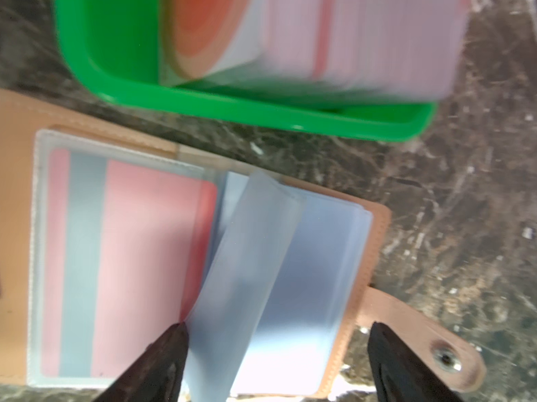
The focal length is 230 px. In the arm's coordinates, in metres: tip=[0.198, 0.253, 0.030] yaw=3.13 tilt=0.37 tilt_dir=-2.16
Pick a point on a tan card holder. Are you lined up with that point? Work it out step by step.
Tan card holder: pixel (14, 115)
Going straight down, the gripper lands at: (271, 312)
Gap right in the image ~ -0.091 m
Gap up in the image ~ 0.080 m
Image right, in the arm's axes = (cos(yaw), sin(yaw)) = (cos(3.13), sin(3.13)) = (-1.000, 0.012)
Image up, in the arm's axes = (-sin(yaw), cos(yaw)) = (-0.012, -1.000)
Move = gap right * image right + gap up * image up = -0.091 * (-1.000, 0.012) + 0.080 * (-0.012, -1.000) = (0.090, -0.081) m
New position = tip + move = (0.198, 0.253) + (0.090, -0.081) = (0.288, 0.172) m
Distance to move = sqrt(0.090**2 + (-0.081)**2) = 0.121 m
Lined up (within 0.02 m)? 0.121 >= 0.02, so no
